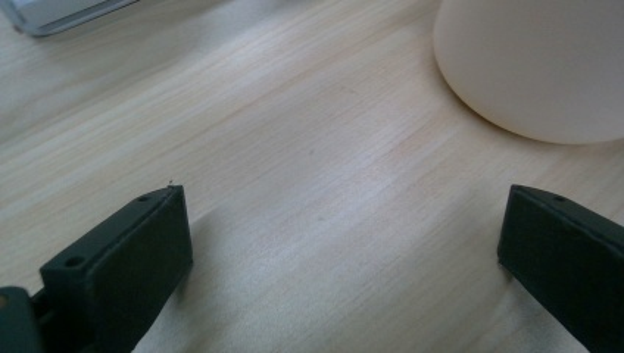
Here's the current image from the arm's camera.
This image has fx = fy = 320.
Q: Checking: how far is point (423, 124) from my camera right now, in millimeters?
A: Looks like 118 millimeters.
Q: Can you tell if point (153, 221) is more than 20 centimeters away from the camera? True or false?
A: false
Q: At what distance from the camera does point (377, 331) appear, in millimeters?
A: 87 millimeters from the camera.
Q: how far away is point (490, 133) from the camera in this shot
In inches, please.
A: Roughly 4.6 inches from the viewpoint.
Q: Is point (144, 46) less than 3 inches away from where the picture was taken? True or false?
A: false
